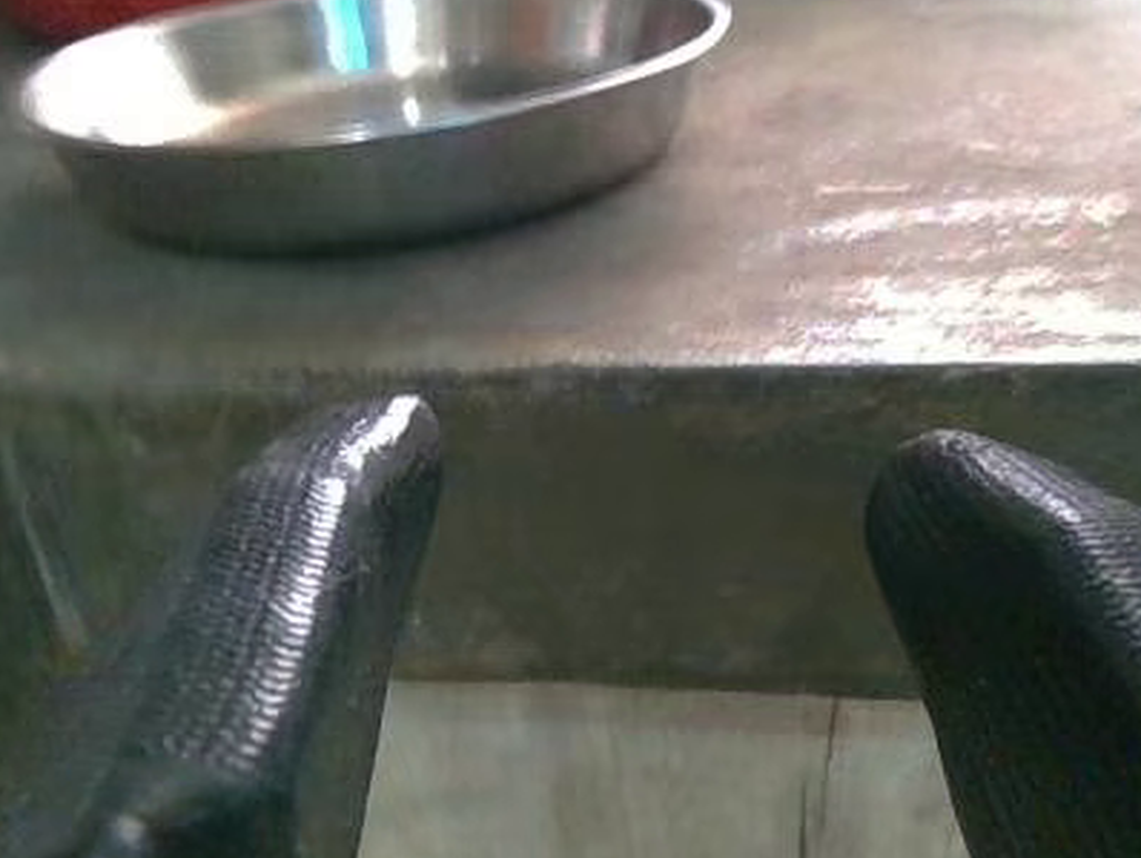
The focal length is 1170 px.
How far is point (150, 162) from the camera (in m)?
0.24
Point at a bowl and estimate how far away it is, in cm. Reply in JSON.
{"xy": [586, 90], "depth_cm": 24.7}
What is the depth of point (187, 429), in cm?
22.1
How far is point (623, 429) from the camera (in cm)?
20.6
